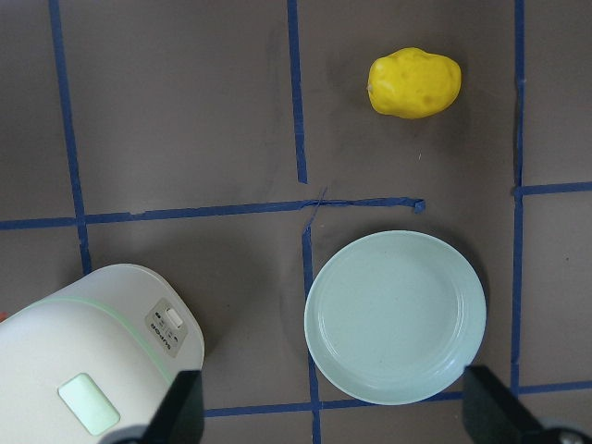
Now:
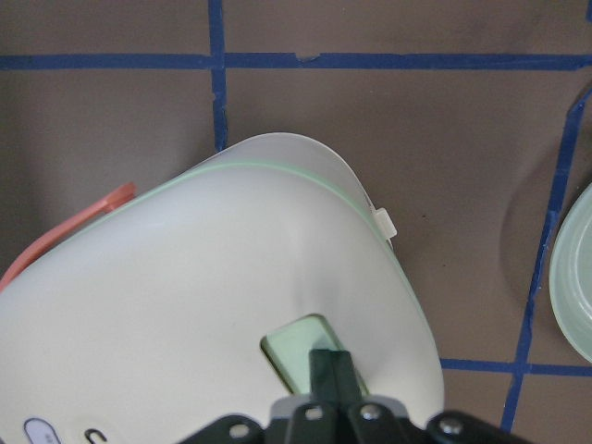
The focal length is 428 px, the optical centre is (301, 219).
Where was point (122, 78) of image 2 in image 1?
[17, 235]
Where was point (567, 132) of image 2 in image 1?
[304, 245]
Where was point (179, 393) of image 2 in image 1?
[21, 424]
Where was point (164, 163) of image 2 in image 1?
[48, 287]
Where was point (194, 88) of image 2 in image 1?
[66, 237]
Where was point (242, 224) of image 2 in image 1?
[47, 331]
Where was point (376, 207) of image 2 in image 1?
[196, 303]
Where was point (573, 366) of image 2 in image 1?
[350, 400]
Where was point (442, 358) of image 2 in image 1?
[259, 405]
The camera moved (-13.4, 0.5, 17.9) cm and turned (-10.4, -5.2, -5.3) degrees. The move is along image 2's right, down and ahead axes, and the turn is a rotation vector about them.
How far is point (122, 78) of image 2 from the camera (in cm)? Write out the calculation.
Same point in image 1: (17, 235)
Lens distortion: small
With the camera's turn undone = (17, 235) rotated by (10.4, 5.2, 5.3) degrees = (70, 134)
Parallax in y = 134 - 78 = 56 px
Pixels from centre = 134 - 219 = -85 px
Depth = (focal length * move down - pixels from centre * move ahead) / parallax = (428 * 0.5 - (-85) * 17.9) / 56 = (214 - (-1521.5)) / 56 = 1735.5 / 56 = 31.0 cm
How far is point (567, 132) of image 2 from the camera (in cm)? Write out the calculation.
Same point in image 1: (304, 245)
Lens distortion: small
With the camera's turn undone = (304, 245) rotated by (10.4, 5.2, 5.3) degrees = (344, 169)
Parallax in x = 344 - 567 = -223 px
Pixels from centre = 344 - 301 = 43 px
Depth = (focal length * move right - pixels from centre * move ahead) / parallax = (428 * (-13.4) - 43 * 17.9) / (-223) = (-5735.2 - 769.7) / (-223) = -6504.9 / (-223) = 29.2 cm
